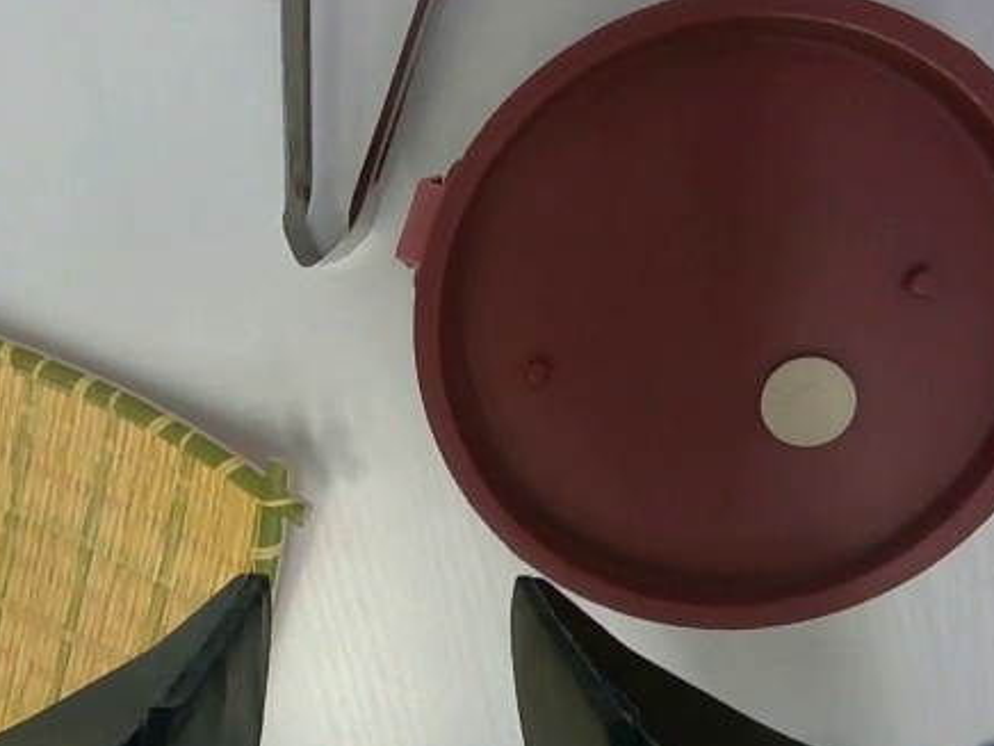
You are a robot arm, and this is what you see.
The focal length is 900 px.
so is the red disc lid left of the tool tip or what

No.

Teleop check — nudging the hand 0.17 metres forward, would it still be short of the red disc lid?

No.

